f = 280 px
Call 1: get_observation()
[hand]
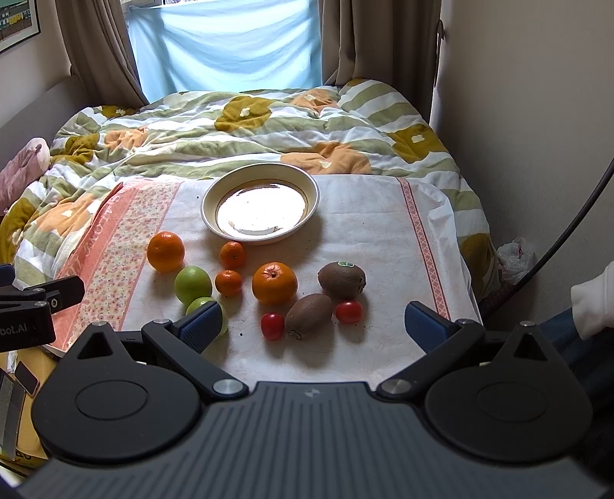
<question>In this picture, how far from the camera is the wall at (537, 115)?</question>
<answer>Around 24.0 inches.</answer>
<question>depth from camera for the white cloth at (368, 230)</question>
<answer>About 18.1 inches from the camera.</answer>
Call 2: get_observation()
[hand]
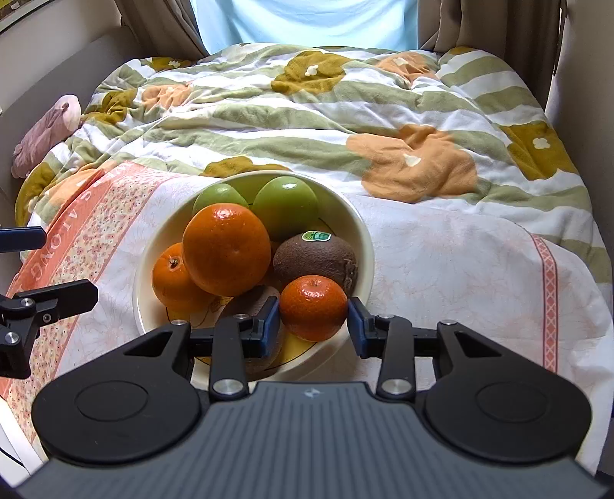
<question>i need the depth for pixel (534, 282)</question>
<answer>Estimated at 7.6 inches.</answer>
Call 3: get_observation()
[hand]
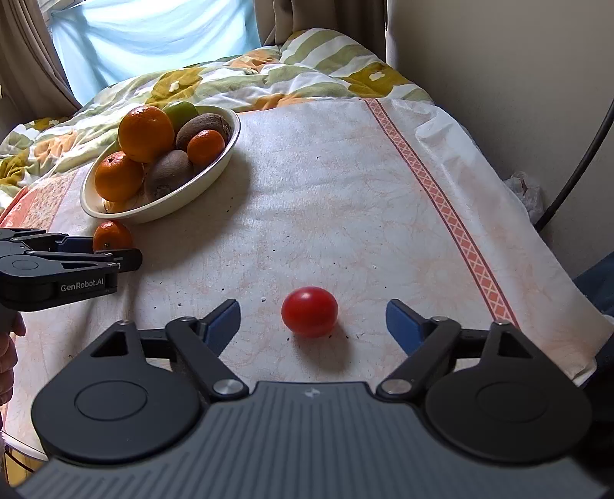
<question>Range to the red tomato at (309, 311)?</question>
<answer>It's 6.3 inches away.</answer>
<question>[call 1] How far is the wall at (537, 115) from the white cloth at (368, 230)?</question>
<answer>roughly 28.3 inches</answer>
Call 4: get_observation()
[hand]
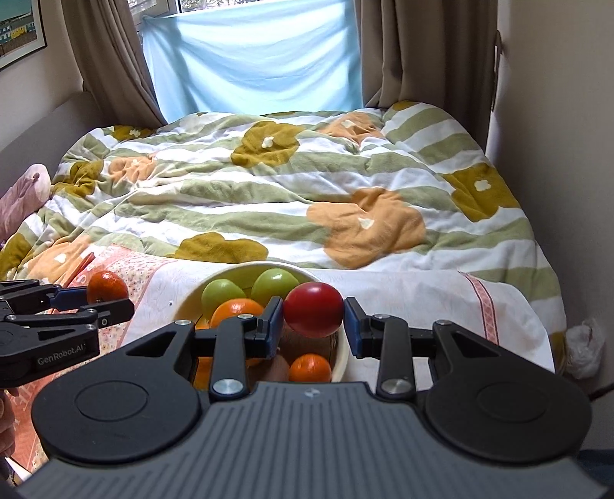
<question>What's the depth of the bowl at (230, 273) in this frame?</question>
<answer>Depth: 13.2 inches.</answer>
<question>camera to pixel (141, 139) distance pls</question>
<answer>46.7 inches.</answer>
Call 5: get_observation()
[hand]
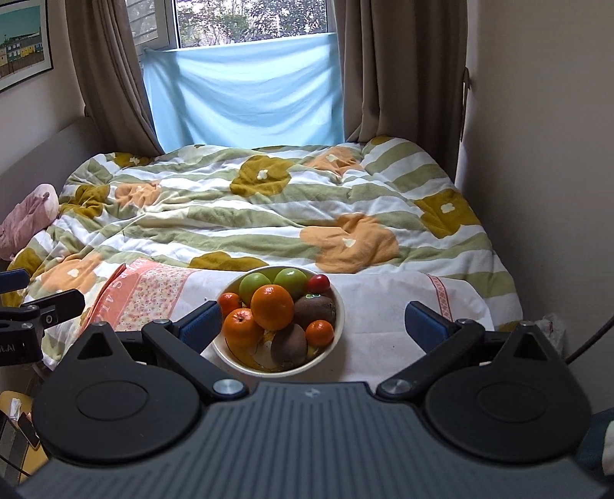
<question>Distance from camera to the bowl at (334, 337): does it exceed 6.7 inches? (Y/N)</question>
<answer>Y</answer>
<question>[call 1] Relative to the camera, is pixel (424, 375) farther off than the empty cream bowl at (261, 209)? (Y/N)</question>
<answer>N</answer>
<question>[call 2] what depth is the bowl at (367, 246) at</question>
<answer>That's 8.1 inches.</answer>
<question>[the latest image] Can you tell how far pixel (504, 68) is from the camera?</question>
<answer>Around 30.7 inches.</answer>
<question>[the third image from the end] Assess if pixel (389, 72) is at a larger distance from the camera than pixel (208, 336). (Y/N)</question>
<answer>Y</answer>
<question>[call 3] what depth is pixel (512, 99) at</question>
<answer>22.6 inches from the camera.</answer>
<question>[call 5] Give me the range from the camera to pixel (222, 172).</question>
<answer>The depth is 46.0 inches.</answer>
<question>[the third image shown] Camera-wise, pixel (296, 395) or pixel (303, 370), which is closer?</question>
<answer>Pixel (296, 395) is nearer the lens.</answer>
